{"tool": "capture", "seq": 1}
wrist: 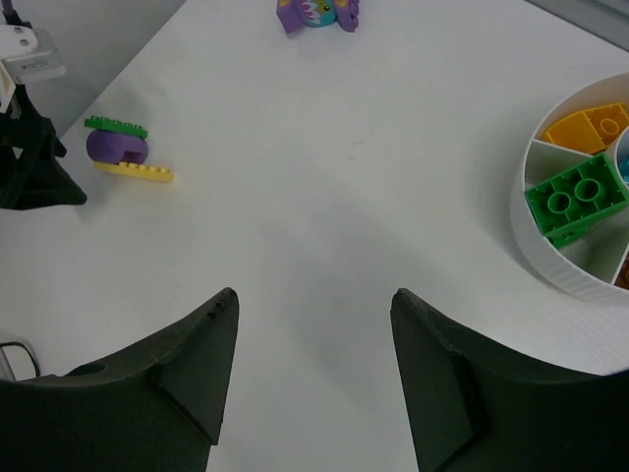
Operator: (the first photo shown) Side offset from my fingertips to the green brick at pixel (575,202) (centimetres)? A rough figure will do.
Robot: 15 cm right
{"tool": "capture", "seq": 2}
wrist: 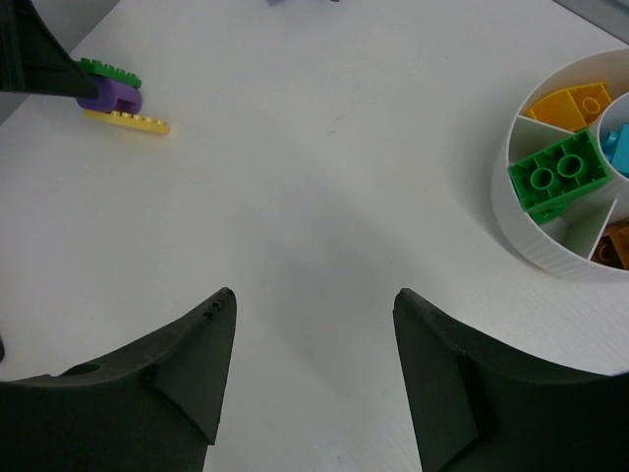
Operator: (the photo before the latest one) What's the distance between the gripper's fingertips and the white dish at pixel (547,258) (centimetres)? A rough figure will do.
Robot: 18 cm
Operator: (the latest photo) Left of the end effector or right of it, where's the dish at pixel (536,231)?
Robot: right
